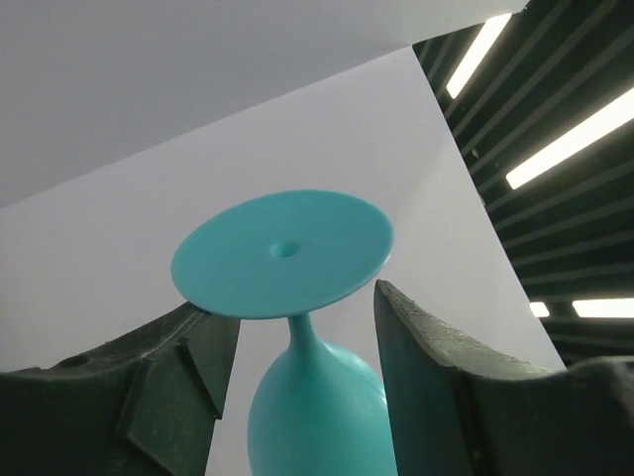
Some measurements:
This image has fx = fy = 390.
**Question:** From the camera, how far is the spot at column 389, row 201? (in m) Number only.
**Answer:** 0.768

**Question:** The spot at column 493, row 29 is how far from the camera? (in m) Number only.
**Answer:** 2.340

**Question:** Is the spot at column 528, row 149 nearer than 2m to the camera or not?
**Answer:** No

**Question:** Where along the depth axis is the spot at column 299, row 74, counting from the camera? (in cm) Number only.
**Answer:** 74.0

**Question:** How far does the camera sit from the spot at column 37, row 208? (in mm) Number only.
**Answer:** 707

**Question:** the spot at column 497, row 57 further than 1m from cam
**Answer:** Yes

